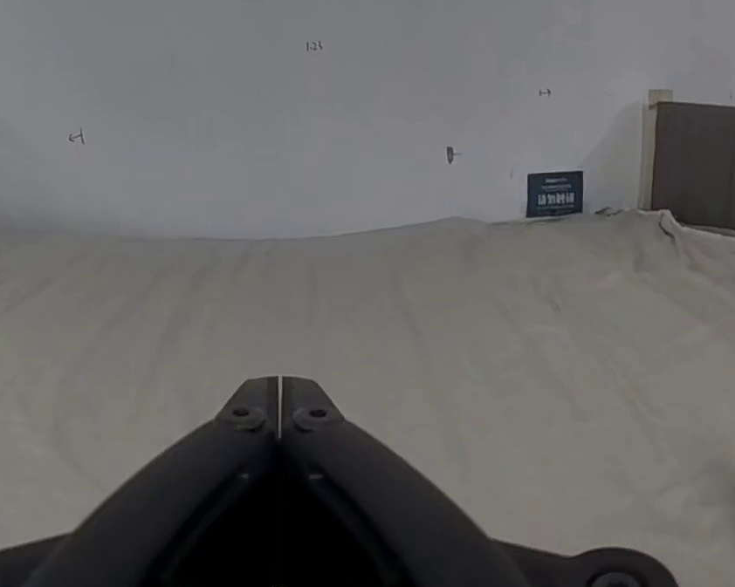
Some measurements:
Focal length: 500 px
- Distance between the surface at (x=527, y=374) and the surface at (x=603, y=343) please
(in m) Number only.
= 0.145
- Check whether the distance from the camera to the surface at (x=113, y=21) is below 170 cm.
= Yes
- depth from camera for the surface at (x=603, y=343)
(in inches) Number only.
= 26.1
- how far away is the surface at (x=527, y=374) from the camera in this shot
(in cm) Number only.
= 60.9
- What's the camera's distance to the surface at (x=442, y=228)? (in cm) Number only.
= 119.3
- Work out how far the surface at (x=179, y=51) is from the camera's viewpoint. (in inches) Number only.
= 40.8
